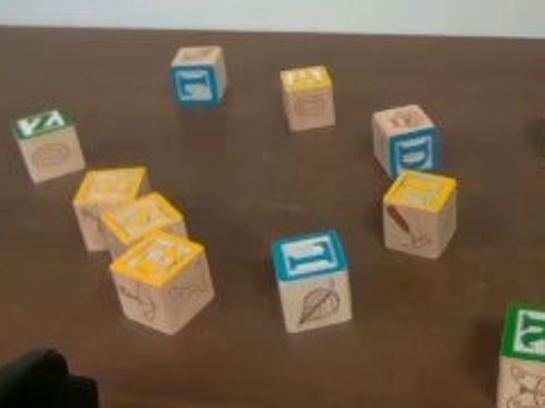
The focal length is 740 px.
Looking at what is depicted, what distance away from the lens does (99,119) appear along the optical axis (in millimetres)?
557

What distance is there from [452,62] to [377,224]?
0.219m

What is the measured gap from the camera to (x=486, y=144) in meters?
0.466

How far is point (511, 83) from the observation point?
532 mm

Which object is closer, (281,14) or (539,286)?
(539,286)

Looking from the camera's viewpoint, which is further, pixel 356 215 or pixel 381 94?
pixel 381 94

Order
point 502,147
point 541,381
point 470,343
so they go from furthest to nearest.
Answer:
point 502,147
point 470,343
point 541,381

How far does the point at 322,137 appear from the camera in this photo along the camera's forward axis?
0.499m

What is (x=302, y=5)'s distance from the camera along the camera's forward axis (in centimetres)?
63.9

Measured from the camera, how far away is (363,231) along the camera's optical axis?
411 mm

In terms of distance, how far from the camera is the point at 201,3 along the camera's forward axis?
66.4 cm

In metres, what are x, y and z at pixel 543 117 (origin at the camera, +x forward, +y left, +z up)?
(0.488, -0.187, 0.059)

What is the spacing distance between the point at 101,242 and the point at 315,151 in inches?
5.60

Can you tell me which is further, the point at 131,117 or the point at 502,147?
the point at 131,117

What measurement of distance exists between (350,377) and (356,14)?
0.388 metres

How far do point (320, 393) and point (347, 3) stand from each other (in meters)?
0.396

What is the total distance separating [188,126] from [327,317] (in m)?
0.225

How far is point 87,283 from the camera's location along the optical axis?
40.5 cm

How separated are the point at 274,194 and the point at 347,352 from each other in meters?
0.135

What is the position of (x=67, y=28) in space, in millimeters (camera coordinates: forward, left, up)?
(708, 180, 160)

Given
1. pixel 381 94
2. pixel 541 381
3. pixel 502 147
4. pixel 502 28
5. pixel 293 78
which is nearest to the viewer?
pixel 541 381

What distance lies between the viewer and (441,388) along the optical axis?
12.33 inches

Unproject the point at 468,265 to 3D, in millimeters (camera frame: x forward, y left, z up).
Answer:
(375, -101, -32)
